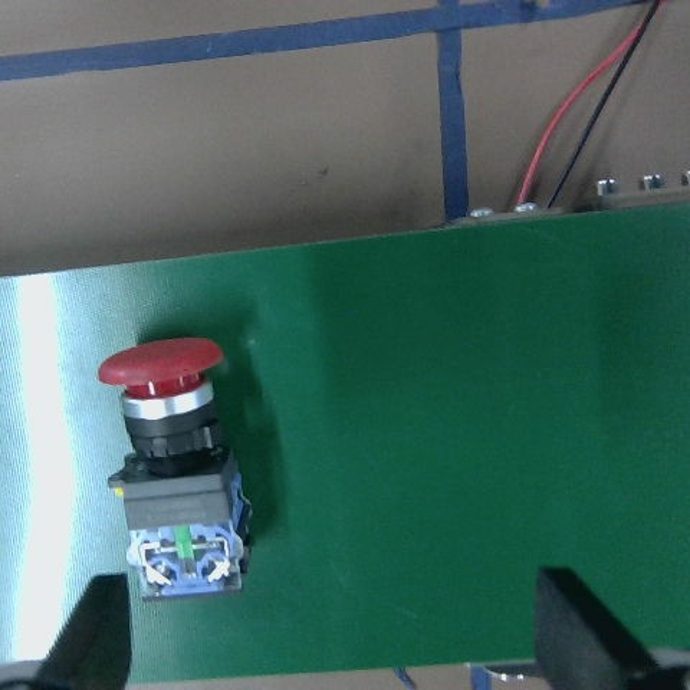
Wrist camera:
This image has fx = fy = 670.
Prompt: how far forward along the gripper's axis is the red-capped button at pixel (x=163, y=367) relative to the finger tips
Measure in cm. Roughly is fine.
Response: 5cm forward.

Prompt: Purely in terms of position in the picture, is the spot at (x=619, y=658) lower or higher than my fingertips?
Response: In the picture, the spot at (x=619, y=658) appears lower than the fingertips.

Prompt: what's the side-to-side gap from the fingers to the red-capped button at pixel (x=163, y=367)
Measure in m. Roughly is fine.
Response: Probably 0.05m to the left.

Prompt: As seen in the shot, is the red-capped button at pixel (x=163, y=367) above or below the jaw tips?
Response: In the shot, the red-capped button at pixel (x=163, y=367) is above the jaw tips.

